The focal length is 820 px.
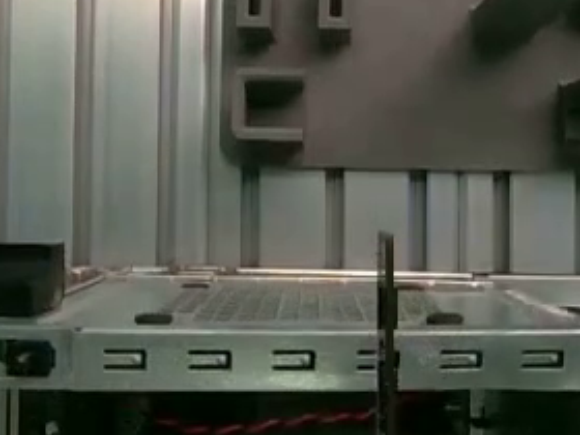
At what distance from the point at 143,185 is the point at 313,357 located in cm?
19.2

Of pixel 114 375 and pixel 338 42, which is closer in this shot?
pixel 114 375

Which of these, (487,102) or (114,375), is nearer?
(114,375)

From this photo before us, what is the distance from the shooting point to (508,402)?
346 millimetres

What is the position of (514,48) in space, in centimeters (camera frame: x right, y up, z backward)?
(10.5, 7.9, -37.7)

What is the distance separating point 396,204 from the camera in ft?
1.262

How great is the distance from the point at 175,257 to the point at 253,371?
175 millimetres

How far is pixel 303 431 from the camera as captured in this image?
37.2 centimetres

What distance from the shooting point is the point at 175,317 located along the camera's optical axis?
236 mm

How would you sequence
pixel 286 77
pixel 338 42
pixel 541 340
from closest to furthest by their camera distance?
pixel 541 340 → pixel 286 77 → pixel 338 42

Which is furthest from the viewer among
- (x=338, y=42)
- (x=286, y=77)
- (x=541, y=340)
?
(x=338, y=42)

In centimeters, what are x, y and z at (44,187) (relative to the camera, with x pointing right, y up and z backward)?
(-11.4, 1.4, -38.7)

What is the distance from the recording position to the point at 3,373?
0.219 metres

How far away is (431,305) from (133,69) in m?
0.190

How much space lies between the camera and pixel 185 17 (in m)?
0.384

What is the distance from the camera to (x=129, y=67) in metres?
0.385

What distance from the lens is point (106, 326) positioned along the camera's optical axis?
0.731ft

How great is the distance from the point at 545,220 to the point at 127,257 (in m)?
0.196

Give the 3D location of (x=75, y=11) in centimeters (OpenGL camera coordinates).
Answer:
(-10.0, 9.7, -38.5)

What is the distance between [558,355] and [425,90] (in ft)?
0.617

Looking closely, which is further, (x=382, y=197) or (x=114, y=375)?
(x=382, y=197)

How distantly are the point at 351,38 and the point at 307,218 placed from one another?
0.086 meters

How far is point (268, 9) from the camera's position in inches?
14.04
